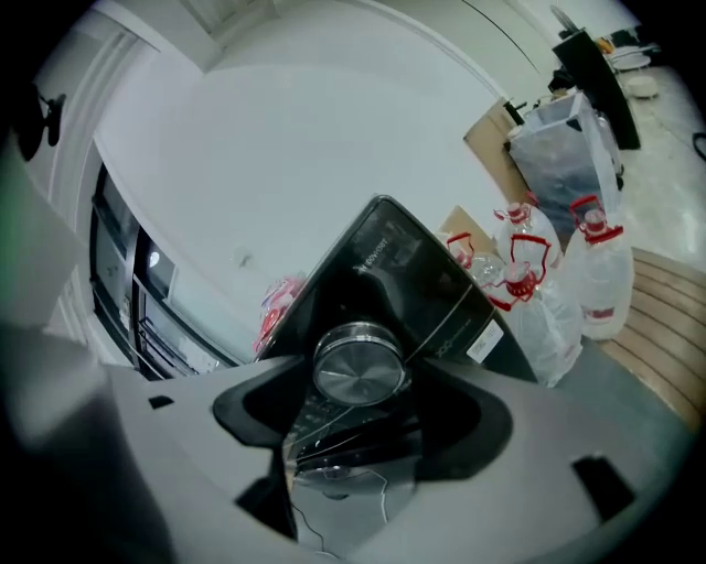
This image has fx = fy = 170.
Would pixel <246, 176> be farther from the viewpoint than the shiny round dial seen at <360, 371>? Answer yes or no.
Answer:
yes
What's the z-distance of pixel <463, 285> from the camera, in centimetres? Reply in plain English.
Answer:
The distance from the camera to pixel <463, 285> is 11.0 centimetres.
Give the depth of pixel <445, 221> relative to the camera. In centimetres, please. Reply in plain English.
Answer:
Pixel <445, 221> appears at a camera distance of 81.6 centimetres.
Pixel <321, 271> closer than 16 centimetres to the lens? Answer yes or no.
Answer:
yes
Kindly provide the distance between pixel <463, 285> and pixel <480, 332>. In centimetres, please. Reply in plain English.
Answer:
distance from pixel <463, 285> to pixel <480, 332> is roughly 5.0 centimetres
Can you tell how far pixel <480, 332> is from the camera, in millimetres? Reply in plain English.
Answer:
The camera is separated from pixel <480, 332> by 120 millimetres.
